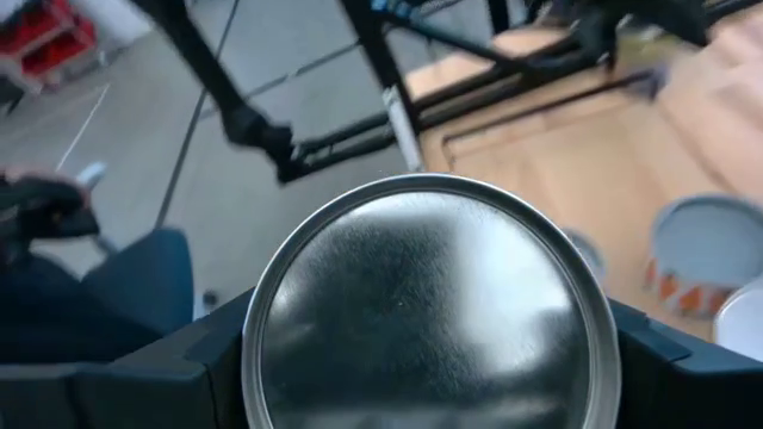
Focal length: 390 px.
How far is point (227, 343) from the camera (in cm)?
6.5
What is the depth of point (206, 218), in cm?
225.2
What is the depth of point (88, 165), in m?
3.285
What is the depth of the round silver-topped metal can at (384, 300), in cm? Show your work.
Actual size ~ 6.7 cm
Endpoints: (250, 300), (605, 300)
Size in pixels = 605 - 250 = 355 px
Depth = focal length * actual size / size in pixels = 390 * 6.7 / 355 = 7.4 cm
